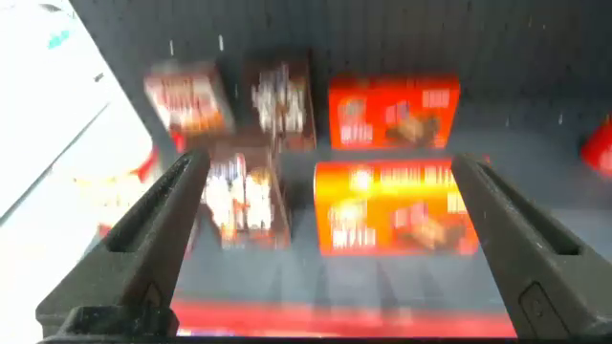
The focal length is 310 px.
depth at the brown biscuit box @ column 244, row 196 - 31.0 centimeters
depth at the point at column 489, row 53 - 42.0 centimeters
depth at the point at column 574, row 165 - 41.6 centimeters
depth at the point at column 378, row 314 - 31.4 centimeters
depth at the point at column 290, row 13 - 39.7 centimeters
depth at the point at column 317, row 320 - 31.8 centimeters
